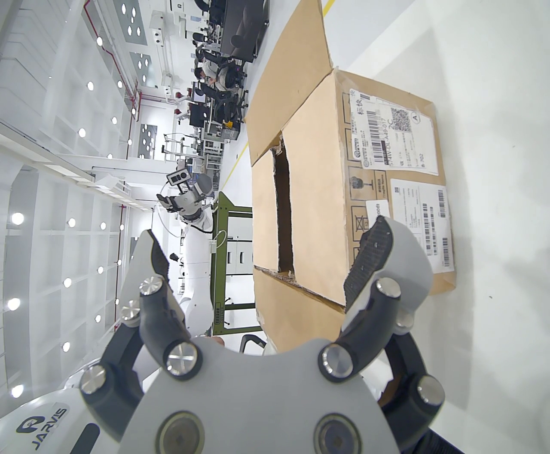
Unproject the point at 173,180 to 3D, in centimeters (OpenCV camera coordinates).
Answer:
(-28.6, -10.8, 60.0)

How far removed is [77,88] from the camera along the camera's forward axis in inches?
170.74

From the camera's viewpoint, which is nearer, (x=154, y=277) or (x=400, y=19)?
(x=154, y=277)

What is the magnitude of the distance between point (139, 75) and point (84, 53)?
4.922 feet

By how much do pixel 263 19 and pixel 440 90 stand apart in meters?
3.535

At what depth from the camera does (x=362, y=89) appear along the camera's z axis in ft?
0.682

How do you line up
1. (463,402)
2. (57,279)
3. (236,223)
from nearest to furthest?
(463,402) < (236,223) < (57,279)

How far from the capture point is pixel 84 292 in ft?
16.375

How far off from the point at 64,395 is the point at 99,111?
703.0 cm

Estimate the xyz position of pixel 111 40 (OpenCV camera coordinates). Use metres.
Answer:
(-3.924, -4.375, 4.623)

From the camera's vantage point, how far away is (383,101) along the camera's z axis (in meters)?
0.217

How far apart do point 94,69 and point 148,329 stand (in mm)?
7166

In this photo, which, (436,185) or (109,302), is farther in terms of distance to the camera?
(109,302)

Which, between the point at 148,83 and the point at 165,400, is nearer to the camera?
the point at 165,400

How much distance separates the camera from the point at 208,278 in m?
0.658

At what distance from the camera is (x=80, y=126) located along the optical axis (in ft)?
14.952

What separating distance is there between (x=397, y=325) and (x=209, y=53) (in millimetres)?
4363

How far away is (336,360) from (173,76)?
23.046ft

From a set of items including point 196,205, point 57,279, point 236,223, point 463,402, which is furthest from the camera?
point 57,279

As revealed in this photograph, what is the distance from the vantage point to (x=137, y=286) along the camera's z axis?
8.2 cm

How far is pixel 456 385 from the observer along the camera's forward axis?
21.2 cm

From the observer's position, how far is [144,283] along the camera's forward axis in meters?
0.079

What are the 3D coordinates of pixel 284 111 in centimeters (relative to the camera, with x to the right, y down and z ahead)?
(2.1, -15.2, 29.1)
